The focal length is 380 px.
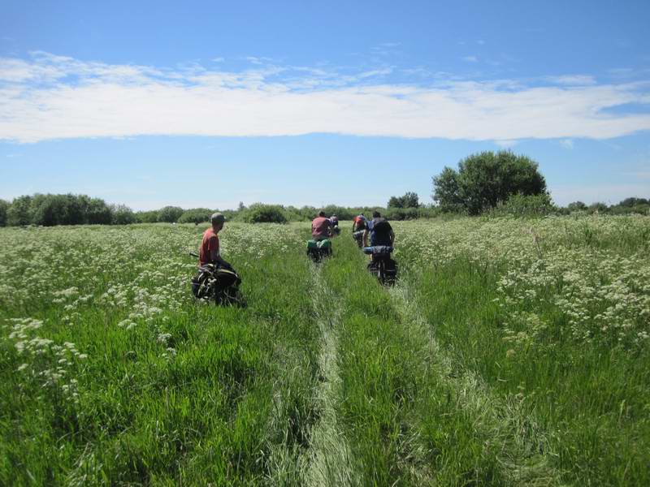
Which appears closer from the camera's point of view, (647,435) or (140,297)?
(647,435)

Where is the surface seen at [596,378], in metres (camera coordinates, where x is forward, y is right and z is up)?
(4.23, 2.99, -1.49)

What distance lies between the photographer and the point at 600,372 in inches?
171

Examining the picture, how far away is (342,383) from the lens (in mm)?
4727

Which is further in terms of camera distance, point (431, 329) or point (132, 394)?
point (431, 329)

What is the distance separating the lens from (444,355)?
5582mm

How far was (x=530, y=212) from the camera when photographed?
25516mm

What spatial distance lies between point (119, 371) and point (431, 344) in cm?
429

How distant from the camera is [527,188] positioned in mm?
61000

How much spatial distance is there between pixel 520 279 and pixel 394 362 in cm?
512

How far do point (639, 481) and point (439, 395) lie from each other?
5.65ft

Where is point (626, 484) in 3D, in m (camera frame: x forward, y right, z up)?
(2.86, 2.24, -1.79)

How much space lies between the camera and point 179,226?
42.8m

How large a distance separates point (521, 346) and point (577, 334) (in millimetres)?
831

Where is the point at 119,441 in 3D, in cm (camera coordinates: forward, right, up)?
(339, -182, -176)

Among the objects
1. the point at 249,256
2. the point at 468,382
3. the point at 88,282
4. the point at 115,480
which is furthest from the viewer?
the point at 249,256

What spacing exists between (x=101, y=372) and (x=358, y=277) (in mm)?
7188

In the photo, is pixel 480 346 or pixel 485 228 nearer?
pixel 480 346

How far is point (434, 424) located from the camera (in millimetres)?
3695

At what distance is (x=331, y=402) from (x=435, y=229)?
1859 centimetres

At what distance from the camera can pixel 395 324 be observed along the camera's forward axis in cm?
690

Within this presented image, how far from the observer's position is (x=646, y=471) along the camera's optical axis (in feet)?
9.68

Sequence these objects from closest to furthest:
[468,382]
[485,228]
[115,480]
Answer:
1. [115,480]
2. [468,382]
3. [485,228]
